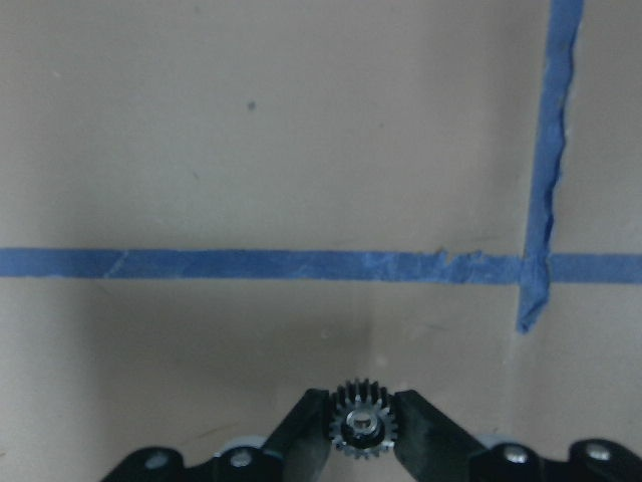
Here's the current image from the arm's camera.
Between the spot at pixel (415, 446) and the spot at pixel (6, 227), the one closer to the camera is the spot at pixel (415, 446).
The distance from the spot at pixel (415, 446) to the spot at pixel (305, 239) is 0.077 m.
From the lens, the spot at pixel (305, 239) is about 0.164 m away.
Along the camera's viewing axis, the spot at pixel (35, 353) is 0.172 m out.
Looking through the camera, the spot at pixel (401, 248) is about 0.163 m away.
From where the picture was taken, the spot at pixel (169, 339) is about 0.171 m away.
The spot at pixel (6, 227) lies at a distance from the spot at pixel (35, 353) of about 0.048 m.
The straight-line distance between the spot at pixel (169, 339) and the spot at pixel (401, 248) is 0.091 m.
